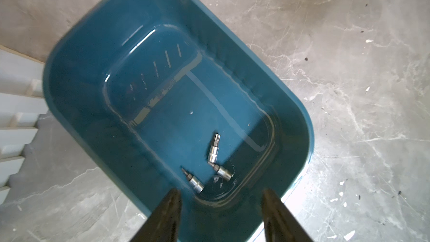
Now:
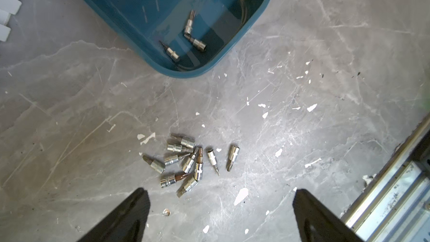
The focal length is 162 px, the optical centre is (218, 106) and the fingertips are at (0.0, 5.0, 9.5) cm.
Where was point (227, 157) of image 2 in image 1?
out of view
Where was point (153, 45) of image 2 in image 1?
[172, 173]
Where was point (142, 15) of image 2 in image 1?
[162, 132]
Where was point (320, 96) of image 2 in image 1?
[358, 221]
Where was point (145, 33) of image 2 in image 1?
[164, 157]
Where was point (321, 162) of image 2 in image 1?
out of view
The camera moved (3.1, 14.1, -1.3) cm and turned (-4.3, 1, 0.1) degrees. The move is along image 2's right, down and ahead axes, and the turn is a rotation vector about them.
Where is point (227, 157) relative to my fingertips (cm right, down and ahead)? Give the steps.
In image 1: out of view, so can't triangulate
Depth by eye ≈ 22.8 cm
Right of the camera ≈ 1.3 cm
Down from the camera ≈ 6.7 cm
Offset = (right, down, depth) - fingertips = (1.3, 6.7, 22.8) - (0.0, 5.0, 9.5) = (1.3, 1.7, 13.3) cm
Between the fingers? no
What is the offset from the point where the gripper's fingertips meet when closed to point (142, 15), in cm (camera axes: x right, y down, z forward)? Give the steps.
In image 1: (162, 132)
Lens distortion: small
Without the rotation = (162, 132) rotated by (4.3, -1, -0.1) degrees = (159, 120)
Shift in y = 120 - 15 = 105 px
Pixels from centre = 120 - 106 = 14 px
Depth = (focal length * move down - pixels from centre * move ahead) / shift = (162 * 14.1 - 14 * (-1.3)) / 105 = (2284.2 - (-18.2)) / 105 = 2302.4 / 105 = 21.9 cm
Right of the camera ≈ -10.4 cm
Down from the camera ≈ -11.6 cm
Offset = (right, down, depth) - fingertips = (-10.4, -11.6, 21.9) - (0.0, 5.0, 9.5) = (-10.4, -16.6, 12.4) cm
Between the fingers? no
